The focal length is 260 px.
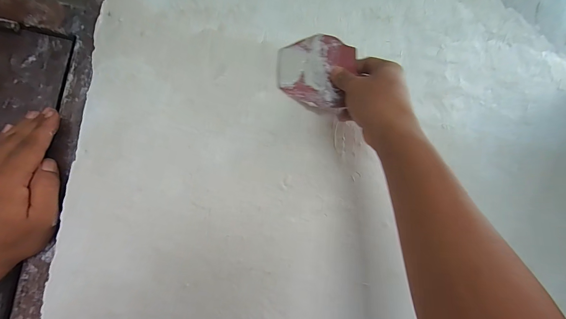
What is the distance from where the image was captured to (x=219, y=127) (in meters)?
0.308

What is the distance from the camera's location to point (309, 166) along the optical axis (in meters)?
0.334

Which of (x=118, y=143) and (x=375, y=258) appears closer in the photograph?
(x=118, y=143)

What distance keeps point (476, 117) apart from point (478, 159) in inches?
2.72

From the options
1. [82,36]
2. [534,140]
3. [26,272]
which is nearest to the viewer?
[26,272]

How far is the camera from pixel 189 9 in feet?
1.031

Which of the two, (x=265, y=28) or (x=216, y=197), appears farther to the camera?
(x=265, y=28)

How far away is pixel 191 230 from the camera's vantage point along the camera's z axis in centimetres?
28.5

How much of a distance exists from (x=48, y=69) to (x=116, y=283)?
25.7cm

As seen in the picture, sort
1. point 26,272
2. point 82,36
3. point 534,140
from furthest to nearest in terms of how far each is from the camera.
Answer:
point 534,140
point 82,36
point 26,272

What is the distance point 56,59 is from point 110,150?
143 mm

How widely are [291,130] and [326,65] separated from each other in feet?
0.325

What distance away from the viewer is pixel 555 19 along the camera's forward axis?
1.608 feet

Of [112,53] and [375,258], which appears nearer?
[112,53]

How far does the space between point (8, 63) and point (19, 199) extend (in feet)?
0.559

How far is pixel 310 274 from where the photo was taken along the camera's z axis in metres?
0.315

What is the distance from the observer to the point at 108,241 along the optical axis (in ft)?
0.853

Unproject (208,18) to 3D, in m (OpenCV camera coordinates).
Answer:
(-0.093, -0.175, 0.319)

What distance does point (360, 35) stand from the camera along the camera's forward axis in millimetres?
379

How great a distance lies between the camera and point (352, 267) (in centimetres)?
33.2

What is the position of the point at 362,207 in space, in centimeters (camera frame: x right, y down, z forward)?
(10.8, 6.5, 34.6)

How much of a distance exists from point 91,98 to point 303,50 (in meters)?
0.256

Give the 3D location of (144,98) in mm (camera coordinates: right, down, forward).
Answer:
(-155, -69, 287)
